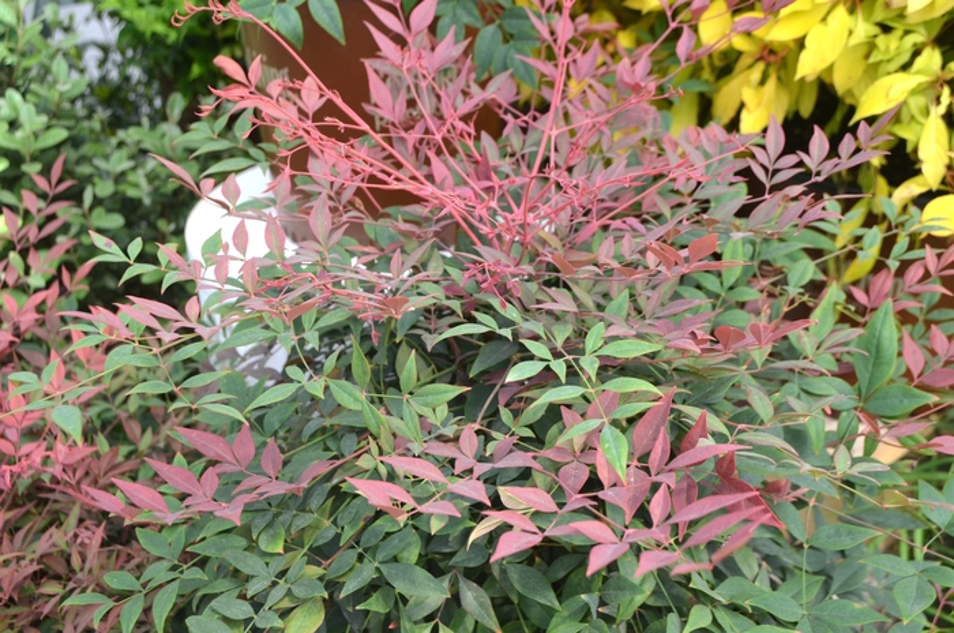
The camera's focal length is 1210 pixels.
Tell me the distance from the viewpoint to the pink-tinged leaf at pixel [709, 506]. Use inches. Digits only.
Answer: 22
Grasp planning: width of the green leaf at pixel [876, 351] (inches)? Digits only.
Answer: 1
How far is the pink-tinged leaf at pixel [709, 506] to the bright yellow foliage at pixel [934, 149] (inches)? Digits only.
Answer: 21
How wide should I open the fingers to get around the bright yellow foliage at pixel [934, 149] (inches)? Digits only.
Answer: 1
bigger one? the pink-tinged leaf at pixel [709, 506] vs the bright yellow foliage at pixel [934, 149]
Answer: bright yellow foliage
